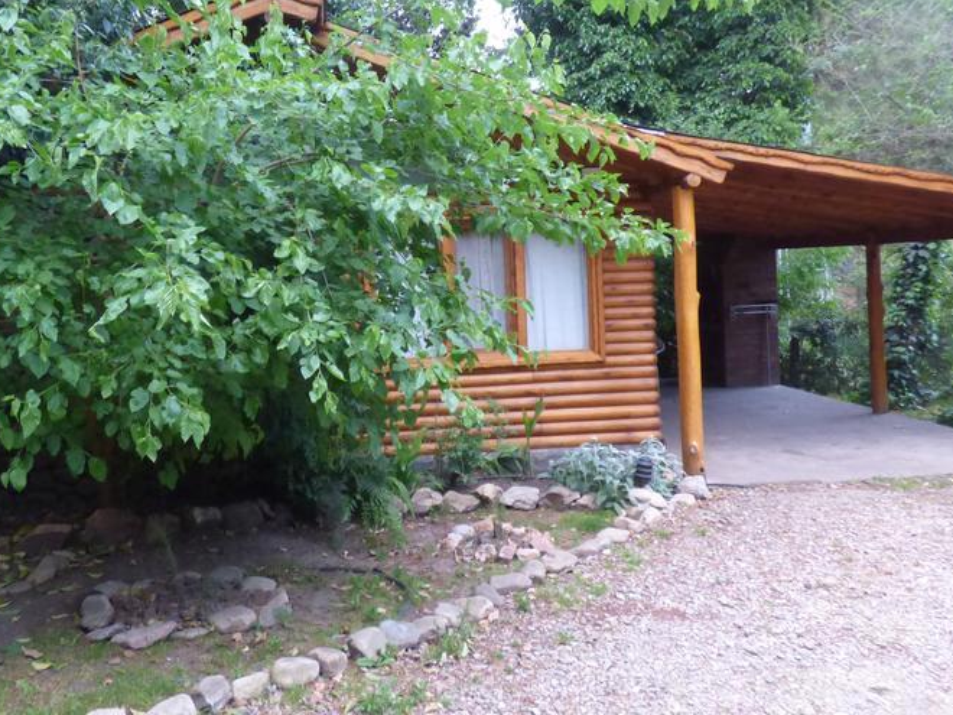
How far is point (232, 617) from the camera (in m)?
4.48
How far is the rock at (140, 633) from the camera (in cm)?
430.1
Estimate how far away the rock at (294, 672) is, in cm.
392.2
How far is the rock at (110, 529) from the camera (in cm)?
572.3
